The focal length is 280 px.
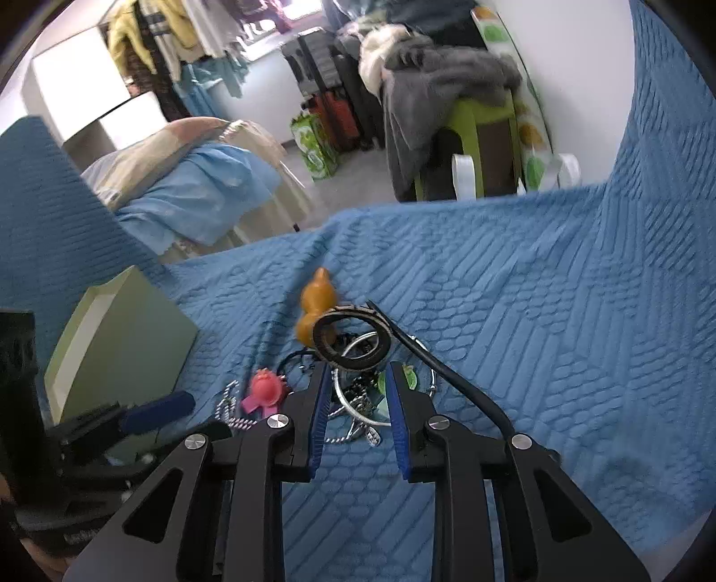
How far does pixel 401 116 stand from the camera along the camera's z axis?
21.81 inches

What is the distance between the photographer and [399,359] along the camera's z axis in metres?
0.184

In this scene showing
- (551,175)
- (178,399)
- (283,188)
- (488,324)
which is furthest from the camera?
(283,188)

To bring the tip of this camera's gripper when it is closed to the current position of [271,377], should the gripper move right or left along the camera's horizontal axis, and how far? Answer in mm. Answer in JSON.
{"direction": "left", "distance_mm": 59}

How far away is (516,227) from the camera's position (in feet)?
0.738

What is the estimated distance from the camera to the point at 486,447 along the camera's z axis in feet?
0.221

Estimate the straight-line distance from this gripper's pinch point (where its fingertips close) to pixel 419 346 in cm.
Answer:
6.1

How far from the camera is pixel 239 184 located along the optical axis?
616 millimetres

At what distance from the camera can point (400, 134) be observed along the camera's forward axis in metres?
0.621

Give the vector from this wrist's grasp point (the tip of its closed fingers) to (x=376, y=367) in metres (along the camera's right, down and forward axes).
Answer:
(0.013, 0.009, 0.045)

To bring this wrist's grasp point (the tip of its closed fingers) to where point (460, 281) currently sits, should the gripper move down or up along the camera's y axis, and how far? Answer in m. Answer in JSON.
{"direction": "up", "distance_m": 0.050}

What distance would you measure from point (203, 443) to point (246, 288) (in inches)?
9.80

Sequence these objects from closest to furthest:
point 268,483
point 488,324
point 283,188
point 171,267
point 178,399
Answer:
point 268,483
point 178,399
point 488,324
point 171,267
point 283,188

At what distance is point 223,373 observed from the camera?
0.725 ft

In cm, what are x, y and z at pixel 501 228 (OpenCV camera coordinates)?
(14.0, -6.7, 23.1)

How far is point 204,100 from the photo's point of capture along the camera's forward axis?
5.356 ft

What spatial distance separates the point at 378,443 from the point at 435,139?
70.2 cm

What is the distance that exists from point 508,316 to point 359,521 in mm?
171

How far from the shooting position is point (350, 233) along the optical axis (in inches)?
11.10

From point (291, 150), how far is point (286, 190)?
1.480 meters

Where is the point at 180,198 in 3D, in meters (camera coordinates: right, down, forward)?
(-0.376, -0.217, 0.477)

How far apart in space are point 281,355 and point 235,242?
56.5 cm

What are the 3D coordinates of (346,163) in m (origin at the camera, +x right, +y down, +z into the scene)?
(-0.048, -0.781, 1.453)

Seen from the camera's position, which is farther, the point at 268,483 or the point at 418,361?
the point at 418,361

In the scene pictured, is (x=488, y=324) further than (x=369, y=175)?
No

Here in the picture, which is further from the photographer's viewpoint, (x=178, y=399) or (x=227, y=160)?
(x=227, y=160)

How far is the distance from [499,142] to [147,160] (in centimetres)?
85.6
